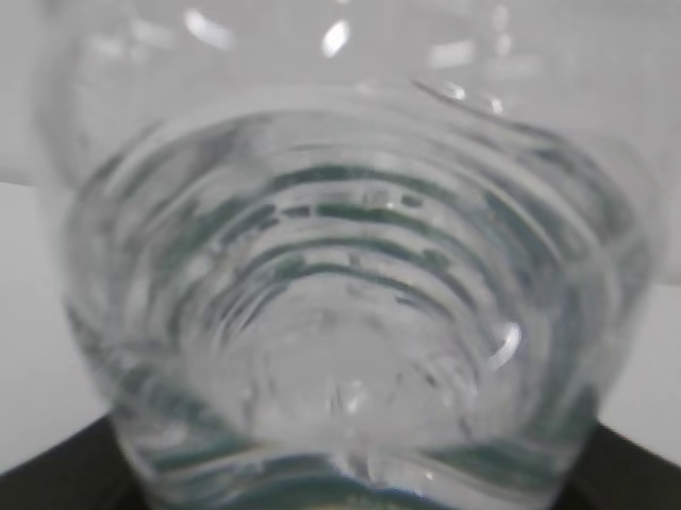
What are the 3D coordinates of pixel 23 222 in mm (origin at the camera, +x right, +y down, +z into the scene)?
(-264, -11, 436)

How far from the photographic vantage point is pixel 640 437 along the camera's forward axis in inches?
11.24

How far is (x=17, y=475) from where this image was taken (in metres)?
0.065

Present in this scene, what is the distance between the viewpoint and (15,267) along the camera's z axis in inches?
15.42

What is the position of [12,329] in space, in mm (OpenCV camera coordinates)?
(-215, 61, 342)

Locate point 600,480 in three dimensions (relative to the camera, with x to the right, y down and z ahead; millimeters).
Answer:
(30, 29, 62)

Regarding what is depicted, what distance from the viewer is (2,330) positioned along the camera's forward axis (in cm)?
34.1

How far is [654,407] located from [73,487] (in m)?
0.326

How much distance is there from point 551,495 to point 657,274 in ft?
1.271

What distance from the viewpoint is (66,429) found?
0.934 ft

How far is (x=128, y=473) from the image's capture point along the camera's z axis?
0.217ft

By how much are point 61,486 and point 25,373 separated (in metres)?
0.301

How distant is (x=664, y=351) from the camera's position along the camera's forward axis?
335 millimetres

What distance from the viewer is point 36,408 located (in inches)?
11.62

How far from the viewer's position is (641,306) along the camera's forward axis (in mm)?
368
